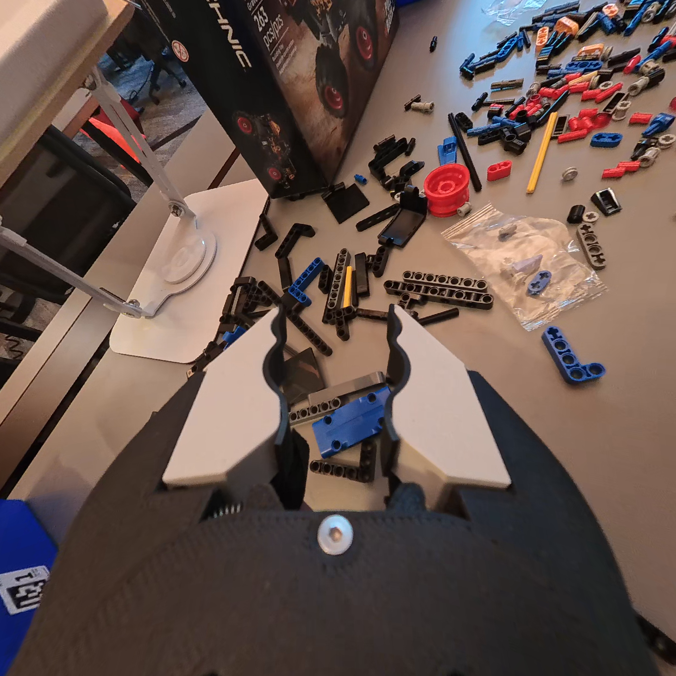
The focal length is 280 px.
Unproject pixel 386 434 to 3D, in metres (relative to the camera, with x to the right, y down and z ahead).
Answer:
(0.013, 0.025, 0.073)

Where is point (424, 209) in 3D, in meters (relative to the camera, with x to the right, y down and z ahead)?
(0.067, -0.100, 0.220)

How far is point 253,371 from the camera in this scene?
0.298ft

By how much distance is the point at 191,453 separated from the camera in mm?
67

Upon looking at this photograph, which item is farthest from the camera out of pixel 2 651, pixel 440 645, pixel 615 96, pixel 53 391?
pixel 53 391

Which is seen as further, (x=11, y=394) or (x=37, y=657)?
(x=11, y=394)

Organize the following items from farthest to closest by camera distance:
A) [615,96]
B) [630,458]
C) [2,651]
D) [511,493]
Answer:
[615,96] → [2,651] → [630,458] → [511,493]

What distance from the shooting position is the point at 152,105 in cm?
301.7

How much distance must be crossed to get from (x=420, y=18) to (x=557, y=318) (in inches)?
15.97

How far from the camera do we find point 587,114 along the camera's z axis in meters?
0.199

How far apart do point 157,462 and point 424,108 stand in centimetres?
34.0

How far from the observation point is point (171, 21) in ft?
0.603

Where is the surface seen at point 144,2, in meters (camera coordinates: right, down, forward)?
(-0.122, -0.212, 0.179)

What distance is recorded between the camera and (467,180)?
199mm

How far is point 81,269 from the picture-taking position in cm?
108.4

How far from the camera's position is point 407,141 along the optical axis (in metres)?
0.266

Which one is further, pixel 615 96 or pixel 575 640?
pixel 615 96

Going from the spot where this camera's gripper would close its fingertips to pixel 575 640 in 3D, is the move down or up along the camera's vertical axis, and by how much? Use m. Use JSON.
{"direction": "down", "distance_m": 0.057}

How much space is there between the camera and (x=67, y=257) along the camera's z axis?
1.041m

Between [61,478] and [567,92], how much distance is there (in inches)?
21.60

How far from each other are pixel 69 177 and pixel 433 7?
122.4 centimetres

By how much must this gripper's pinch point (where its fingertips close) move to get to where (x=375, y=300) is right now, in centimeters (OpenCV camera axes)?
(2.9, -1.3, 6.4)

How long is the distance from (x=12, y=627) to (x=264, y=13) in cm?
41.2

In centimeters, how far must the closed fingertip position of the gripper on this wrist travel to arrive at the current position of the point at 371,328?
6.2

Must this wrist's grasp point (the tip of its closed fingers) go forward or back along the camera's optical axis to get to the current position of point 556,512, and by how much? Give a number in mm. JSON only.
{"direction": "back", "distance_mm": 96}

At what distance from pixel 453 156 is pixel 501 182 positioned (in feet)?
0.149

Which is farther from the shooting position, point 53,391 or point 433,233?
point 53,391
